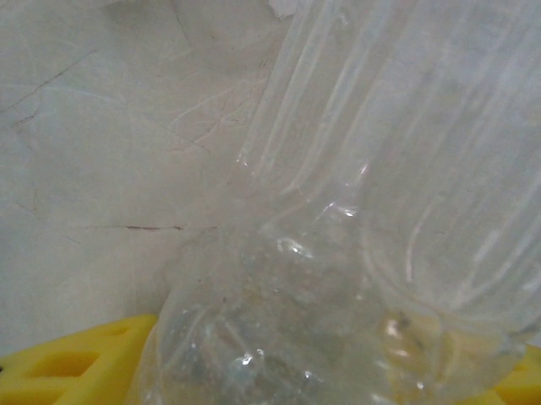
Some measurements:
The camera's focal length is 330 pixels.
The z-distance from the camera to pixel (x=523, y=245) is 0.104m.
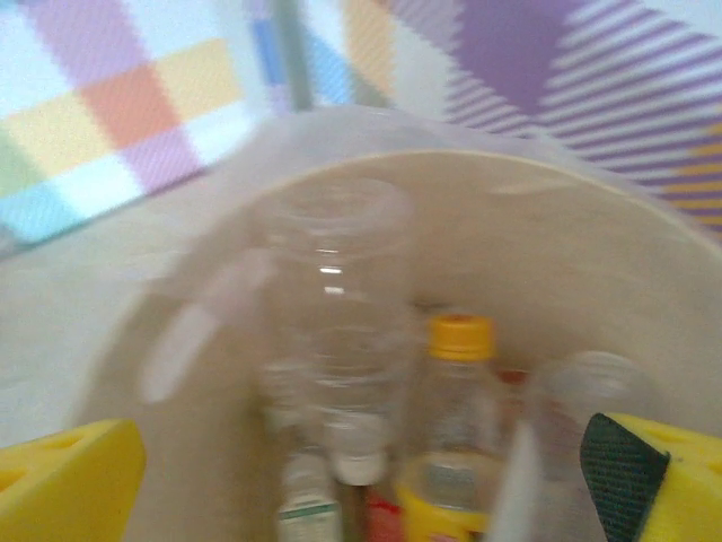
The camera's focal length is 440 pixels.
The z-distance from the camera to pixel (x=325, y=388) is 0.214m.
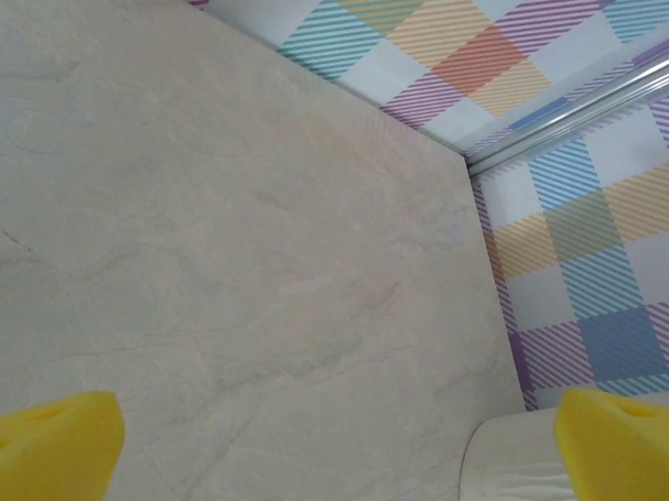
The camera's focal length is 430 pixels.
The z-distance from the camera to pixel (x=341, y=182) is 0.468m.
